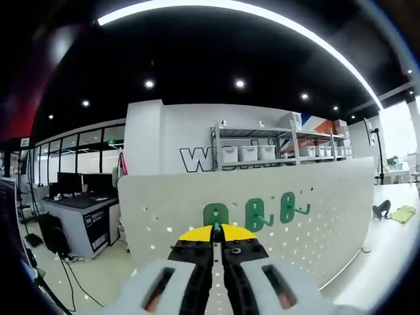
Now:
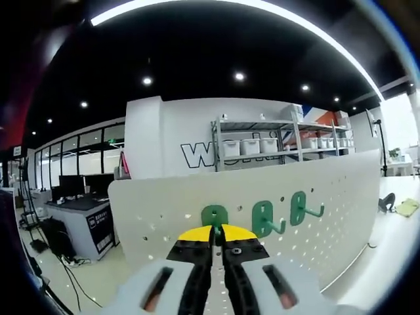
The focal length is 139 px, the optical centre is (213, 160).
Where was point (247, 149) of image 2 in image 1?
[245, 156]
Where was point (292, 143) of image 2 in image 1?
[290, 151]
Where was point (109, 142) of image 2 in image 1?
[108, 143]
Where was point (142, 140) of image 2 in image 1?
[142, 143]
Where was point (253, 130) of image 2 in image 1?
[252, 137]
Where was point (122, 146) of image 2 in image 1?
[121, 147]
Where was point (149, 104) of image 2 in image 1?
[150, 107]
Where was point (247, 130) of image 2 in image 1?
[245, 137]
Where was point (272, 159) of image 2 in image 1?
[270, 166]
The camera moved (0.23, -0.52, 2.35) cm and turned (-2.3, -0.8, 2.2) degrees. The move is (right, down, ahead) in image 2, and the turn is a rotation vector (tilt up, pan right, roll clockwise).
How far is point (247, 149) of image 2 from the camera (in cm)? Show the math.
In image 1: (245, 156)
Lens distortion: small
Without the rotation = (245, 156) rotated by (2.3, 0.8, -2.2) degrees = (247, 149)
Parallax in x = 247 - 247 = 0 px, too small to triangulate
Depth ≈ 209.7 cm
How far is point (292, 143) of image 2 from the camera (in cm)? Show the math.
In image 1: (290, 151)
Lens distortion: too large to triangulate
Depth ≈ 276.8 cm
